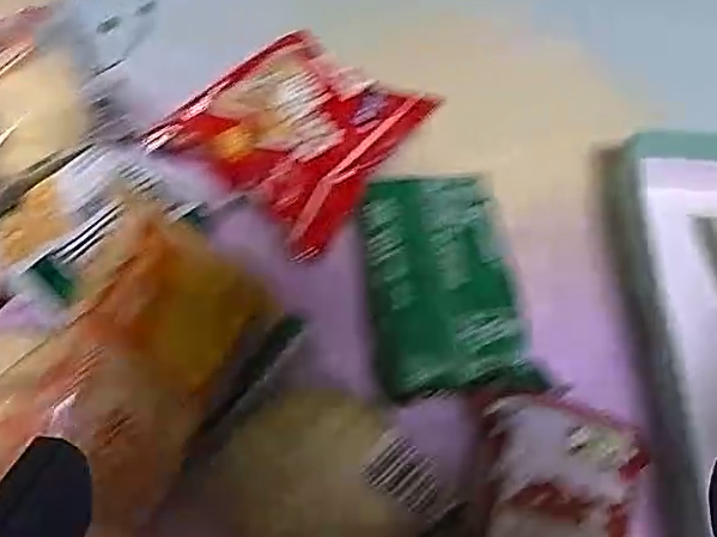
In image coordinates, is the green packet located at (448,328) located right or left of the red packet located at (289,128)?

right

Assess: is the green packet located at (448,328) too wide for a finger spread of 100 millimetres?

no

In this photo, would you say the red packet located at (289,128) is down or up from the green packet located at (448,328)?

up

